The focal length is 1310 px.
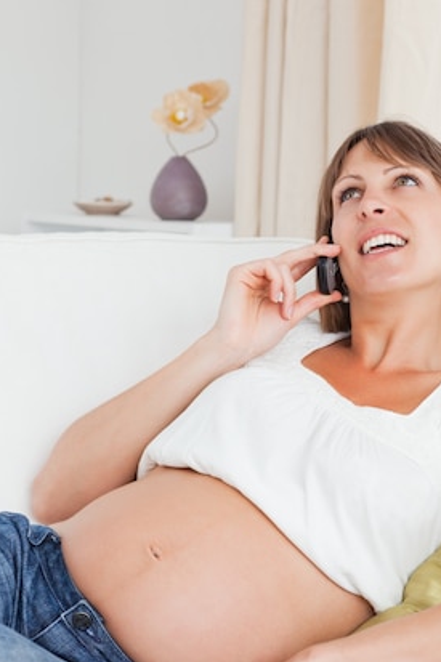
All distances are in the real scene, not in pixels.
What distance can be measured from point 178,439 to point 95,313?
1.05 ft

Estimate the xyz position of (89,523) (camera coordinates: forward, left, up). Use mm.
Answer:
(1515, 152, -223)

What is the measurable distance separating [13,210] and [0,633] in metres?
3.42

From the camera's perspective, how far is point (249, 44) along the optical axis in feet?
10.3

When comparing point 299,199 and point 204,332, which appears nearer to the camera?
point 204,332

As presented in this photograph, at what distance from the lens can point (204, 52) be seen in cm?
398

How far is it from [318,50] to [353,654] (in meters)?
2.02

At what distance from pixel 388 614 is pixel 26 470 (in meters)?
0.57

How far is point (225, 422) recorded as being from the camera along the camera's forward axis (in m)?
1.54

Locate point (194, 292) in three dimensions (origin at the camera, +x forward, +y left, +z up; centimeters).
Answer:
(189, 4, 6)

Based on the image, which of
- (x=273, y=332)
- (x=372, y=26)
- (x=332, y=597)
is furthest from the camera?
(x=372, y=26)

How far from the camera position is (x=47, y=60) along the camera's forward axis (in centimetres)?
448

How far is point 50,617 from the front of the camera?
1.41m

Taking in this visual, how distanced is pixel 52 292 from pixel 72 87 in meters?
2.88

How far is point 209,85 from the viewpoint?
339 centimetres

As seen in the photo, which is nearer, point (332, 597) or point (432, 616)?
point (432, 616)

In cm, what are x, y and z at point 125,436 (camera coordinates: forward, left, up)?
(166, 12, -13)

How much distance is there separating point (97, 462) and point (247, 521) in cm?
30

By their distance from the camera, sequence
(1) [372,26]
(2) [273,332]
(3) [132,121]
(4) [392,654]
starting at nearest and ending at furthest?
1. (4) [392,654]
2. (2) [273,332]
3. (1) [372,26]
4. (3) [132,121]

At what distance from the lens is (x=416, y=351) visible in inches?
65.1

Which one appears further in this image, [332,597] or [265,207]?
[265,207]

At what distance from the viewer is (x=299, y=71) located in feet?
9.86

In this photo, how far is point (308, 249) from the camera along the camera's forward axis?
1726 millimetres
